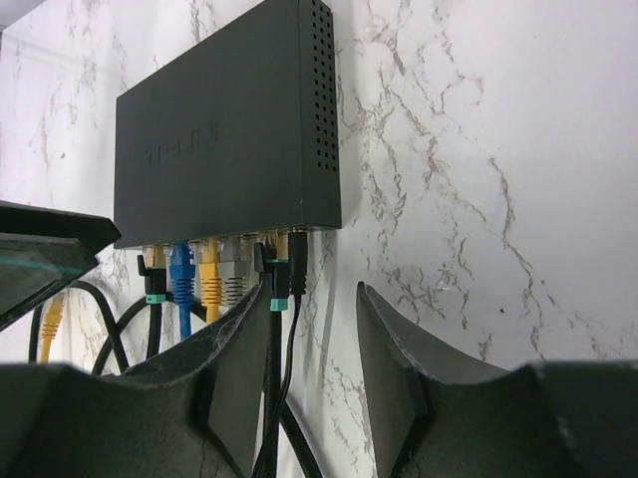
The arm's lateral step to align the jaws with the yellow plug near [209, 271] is 0.051 meters to the left.
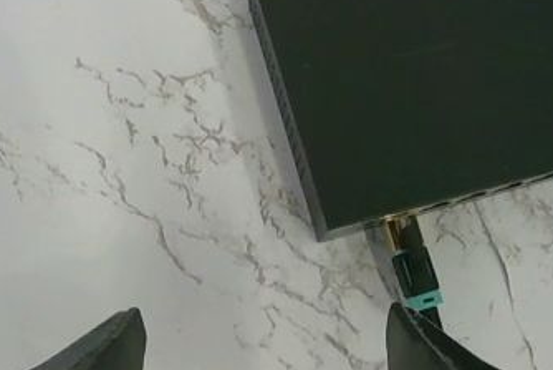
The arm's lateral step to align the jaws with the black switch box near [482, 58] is 0.078 meters to the right.
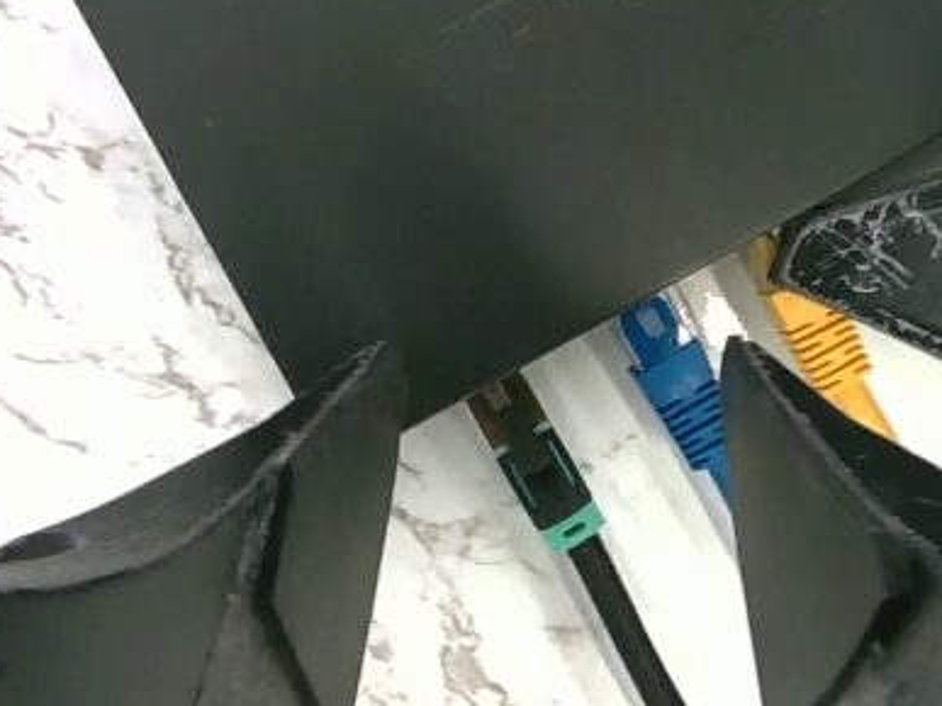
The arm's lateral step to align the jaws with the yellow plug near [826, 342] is 0.049 meters to the right.
